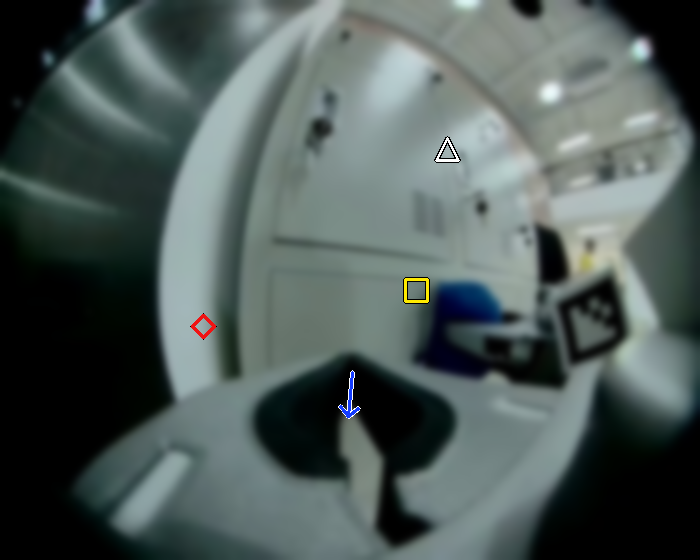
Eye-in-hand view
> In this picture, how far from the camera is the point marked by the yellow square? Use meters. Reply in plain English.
0.214 metres from the camera.
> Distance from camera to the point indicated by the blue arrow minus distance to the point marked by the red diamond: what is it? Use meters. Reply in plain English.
About 0.046 metres.
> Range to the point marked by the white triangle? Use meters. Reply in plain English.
The depth is 0.261 metres.
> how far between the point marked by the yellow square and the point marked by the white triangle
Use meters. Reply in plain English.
The distance is about 0.308 metres.
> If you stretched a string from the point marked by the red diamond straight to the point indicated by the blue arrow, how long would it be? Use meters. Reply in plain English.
Around 0.204 metres, point to point.
